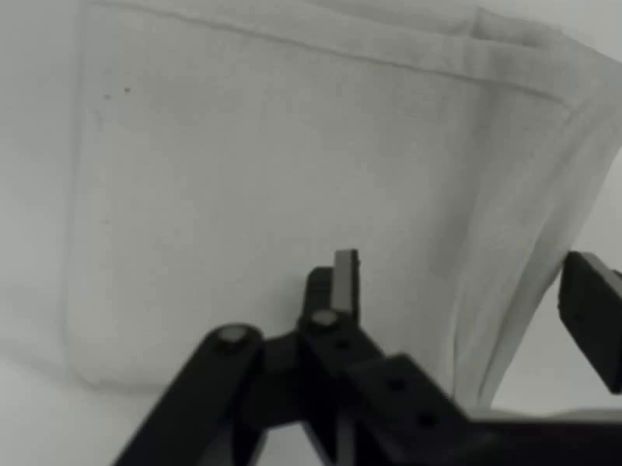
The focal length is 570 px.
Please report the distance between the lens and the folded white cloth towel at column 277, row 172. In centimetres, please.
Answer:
20
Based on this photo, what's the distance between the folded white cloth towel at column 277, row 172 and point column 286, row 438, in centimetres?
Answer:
11
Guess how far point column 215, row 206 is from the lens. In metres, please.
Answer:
0.20
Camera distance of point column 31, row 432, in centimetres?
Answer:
21
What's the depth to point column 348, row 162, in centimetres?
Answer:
20
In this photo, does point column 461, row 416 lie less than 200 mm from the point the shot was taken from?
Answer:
yep
